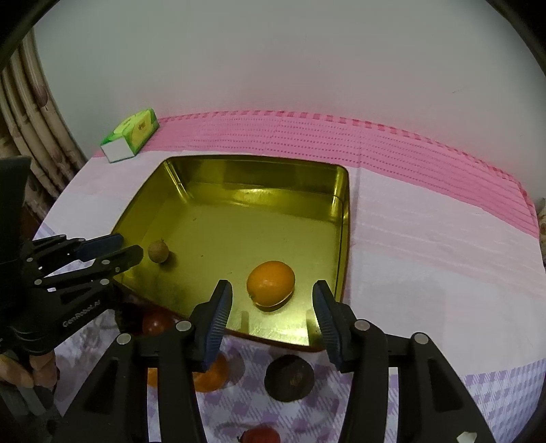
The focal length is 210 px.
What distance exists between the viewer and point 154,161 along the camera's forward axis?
344mm

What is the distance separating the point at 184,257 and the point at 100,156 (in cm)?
50.8

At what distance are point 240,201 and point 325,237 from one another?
110mm

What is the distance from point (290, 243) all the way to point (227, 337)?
0.367 feet

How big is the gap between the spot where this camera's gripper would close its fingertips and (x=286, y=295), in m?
0.044

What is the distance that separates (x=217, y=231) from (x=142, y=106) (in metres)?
0.532

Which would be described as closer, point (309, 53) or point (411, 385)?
point (411, 385)

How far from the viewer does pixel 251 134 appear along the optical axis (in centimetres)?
34.9

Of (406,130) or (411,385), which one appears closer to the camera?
(411,385)

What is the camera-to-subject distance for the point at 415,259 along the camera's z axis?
187 mm

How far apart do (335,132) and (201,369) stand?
0.379 meters

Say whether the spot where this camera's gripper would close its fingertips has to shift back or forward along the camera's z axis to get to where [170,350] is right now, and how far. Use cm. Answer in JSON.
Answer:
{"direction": "back", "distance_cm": 6.9}

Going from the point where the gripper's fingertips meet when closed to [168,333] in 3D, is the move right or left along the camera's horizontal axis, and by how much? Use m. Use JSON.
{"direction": "left", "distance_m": 0.041}

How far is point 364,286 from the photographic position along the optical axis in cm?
18.0

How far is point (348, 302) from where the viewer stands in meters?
0.173

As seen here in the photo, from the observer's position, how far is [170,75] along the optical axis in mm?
362

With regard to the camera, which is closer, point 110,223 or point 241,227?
point 241,227

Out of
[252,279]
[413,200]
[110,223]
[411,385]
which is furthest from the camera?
[110,223]

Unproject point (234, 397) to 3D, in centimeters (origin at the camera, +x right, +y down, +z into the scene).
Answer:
(-3.1, 14.1, 13.5)

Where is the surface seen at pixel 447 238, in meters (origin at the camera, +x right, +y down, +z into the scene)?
(0.220, 0.008, 0.195)

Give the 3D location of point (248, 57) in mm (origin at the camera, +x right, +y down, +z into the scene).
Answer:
(-44, -342, 305)

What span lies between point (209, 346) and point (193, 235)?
0.180m

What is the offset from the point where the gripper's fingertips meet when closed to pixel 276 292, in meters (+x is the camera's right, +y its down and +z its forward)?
(0.003, 0.012, 0.032)

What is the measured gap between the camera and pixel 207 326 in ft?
0.253

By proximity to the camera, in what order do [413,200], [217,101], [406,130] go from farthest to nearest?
[217,101] → [406,130] → [413,200]

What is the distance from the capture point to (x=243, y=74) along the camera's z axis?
0.338m

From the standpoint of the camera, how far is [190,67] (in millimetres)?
341
